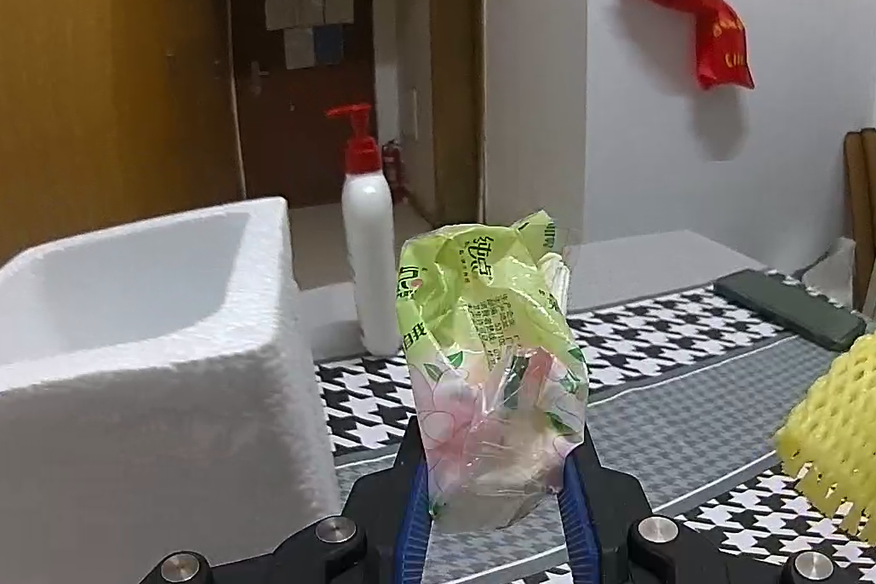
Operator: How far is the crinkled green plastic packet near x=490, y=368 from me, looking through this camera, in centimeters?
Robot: Roughly 11.1cm.
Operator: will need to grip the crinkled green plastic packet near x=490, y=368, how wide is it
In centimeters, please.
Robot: I'd put it at 3.8cm.
